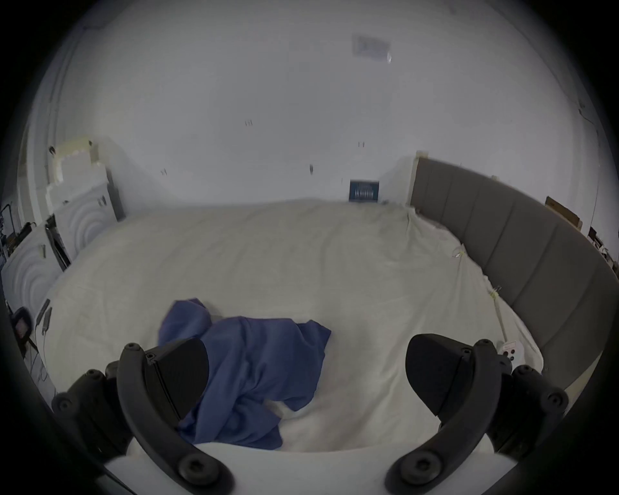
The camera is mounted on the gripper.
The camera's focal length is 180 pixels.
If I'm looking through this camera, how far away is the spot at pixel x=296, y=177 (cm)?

around 97.5 centimeters

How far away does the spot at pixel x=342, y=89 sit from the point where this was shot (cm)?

around 71.2 centimeters

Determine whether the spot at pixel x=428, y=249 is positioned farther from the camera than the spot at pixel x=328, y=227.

no

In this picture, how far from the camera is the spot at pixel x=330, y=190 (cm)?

around 101.9 centimeters

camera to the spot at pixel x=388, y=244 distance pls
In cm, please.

around 57.0 centimeters

